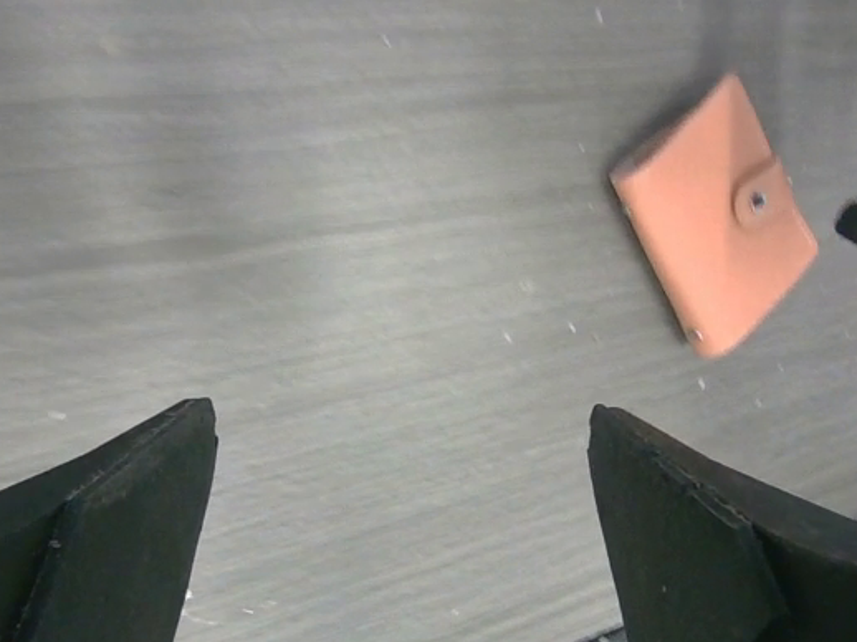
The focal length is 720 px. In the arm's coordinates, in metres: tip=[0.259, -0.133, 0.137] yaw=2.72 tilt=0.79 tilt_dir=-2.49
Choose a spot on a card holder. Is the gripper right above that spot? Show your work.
Card holder: at (702, 184)
Going straight down, the gripper lands at: (255, 319)
Error right in the image ≈ 0.191 m
Error up in the image ≈ 0.047 m
Image right, in the arm's axes = (cos(yaw), sin(yaw)) = (cos(2.72), sin(2.72)) = (-0.912, 0.409)
Image up, in the arm's axes = (-sin(yaw), cos(yaw)) = (-0.409, -0.912)
Move = error right × image right + error up × image up = 0.191 × (-0.912, 0.409) + 0.047 × (-0.409, -0.912) = (-0.193, 0.035) m
Target = tip + move = (0.259, -0.133) + (-0.193, 0.035) = (0.066, -0.098) m
Length of the move = √((-0.193)² + 0.035²) = 0.196 m
Lined up (within 0.02 m)? 0.196 ≥ 0.02, so no
